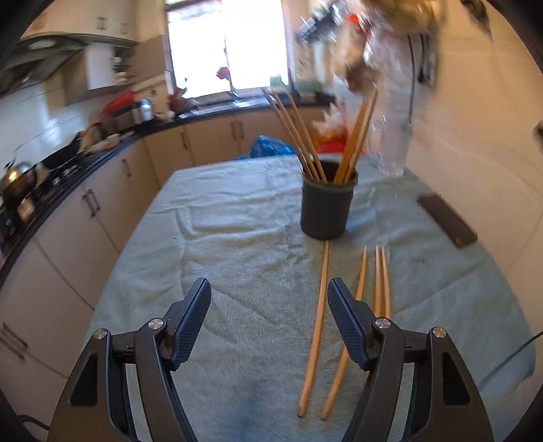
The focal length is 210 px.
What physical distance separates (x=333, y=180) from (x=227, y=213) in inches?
7.92

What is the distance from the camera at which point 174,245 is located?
32.7cm

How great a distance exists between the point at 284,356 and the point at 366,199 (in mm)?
337

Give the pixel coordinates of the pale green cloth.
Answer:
(221, 238)

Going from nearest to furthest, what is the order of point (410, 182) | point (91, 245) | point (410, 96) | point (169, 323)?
point (169, 323) → point (410, 182) → point (410, 96) → point (91, 245)

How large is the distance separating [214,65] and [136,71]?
79.8 centimetres

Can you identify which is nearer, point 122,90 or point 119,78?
point 119,78

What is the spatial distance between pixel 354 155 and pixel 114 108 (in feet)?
6.552

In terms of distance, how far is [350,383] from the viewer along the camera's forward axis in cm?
15.2

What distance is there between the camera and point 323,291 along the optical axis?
242 mm

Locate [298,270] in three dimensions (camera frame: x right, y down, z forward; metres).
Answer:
(0.038, 0.058, 0.275)

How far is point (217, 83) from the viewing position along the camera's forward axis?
1585 mm

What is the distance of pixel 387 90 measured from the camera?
64.1cm

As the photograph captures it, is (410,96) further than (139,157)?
No

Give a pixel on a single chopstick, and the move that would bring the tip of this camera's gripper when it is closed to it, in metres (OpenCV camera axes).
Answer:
[317,326], offset (0.053, 0.075, 0.077)

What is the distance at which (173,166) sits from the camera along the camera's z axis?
145.2 cm

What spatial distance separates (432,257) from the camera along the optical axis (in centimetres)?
26.0

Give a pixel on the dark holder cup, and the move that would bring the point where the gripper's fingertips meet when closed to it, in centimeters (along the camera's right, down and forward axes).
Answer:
(327,201), offset (7.7, -6.9, 13.9)

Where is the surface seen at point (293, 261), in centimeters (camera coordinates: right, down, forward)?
(3.2, 4.8, 28.7)

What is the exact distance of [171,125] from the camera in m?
1.262
